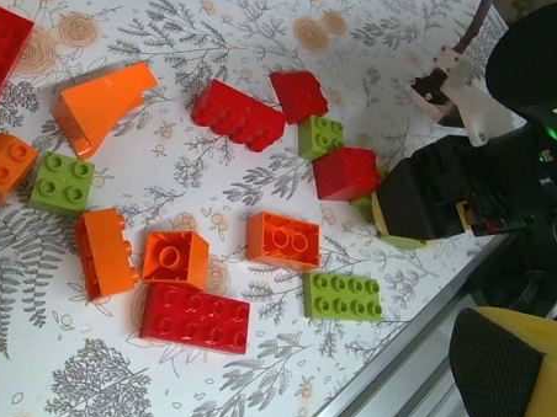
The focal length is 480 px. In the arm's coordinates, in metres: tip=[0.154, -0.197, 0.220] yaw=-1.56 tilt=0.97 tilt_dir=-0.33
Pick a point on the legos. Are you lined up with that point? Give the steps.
Legos: at (191, 316)
Where the gripper would land if lowered straight down: (51, 365)
Error right in the image ≈ 0.076 m
Error up in the image ≈ 0.027 m
Image right, in the arm's axes = (cos(yaw), sin(yaw)) = (cos(-1.56), sin(-1.56)) = (0.011, -1.000)
Image up, in the arm's axes = (-sin(yaw), cos(yaw)) = (1.000, 0.011)
Move = error right × image right + error up × image up = 0.076 × (0.011, -1.000) + 0.027 × (1.000, 0.011) = (0.028, -0.076) m
Goal = tip + move = (0.154, -0.197) + (0.028, -0.076) = (0.182, -0.273) m
Length of the move = √(0.028² + (-0.076)²) = 0.081 m
Lined up (within 0.02 m)? 0.081 ≥ 0.02, so no
